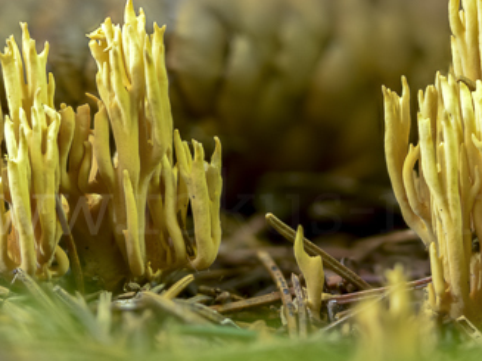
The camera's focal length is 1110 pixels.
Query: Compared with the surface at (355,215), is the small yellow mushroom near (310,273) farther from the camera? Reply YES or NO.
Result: NO
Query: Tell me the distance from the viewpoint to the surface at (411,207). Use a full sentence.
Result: Along the camera's viewing axis, the surface at (411,207) is 13.8 cm out.
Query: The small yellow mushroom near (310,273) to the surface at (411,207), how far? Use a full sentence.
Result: As the crow flies, the small yellow mushroom near (310,273) to the surface at (411,207) is 1.5 cm.
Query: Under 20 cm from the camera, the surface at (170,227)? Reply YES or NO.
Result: YES
